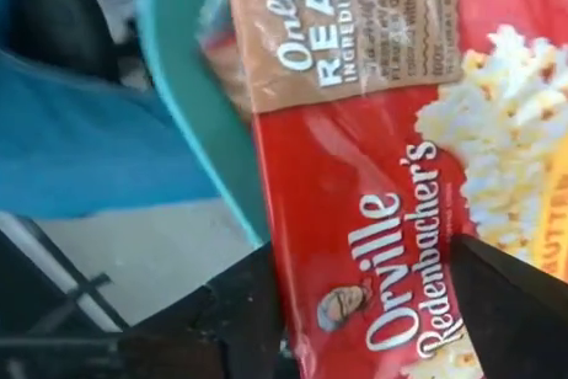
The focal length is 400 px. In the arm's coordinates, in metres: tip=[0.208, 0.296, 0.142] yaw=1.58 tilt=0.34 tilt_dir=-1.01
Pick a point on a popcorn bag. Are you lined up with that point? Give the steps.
Popcorn bag: pixel (450, 122)
Where the gripper would land: (370, 249)
Gap right in the image ≈ 0.015 m
Gap up in the image ≈ 0.035 m
Image right, in the arm's axes = (cos(yaw), sin(yaw)) = (cos(1.58), sin(1.58)) = (-0.009, 1.000)
Image up, in the arm's axes = (-sin(yaw), cos(yaw)) = (-1.000, -0.009)
Move = gap right * image right + gap up * image up = 0.015 * (-0.009, 1.000) + 0.035 * (-1.000, -0.009) = (-0.035, 0.015) m
Goal = tip + move = (0.208, 0.296) + (-0.035, 0.015) = (0.173, 0.311) m
Length of the move = sqrt((-0.035)^2 + 0.015^2) = 0.038 m
Lined up (within 0.02 m)? 0.038 >= 0.02, so no
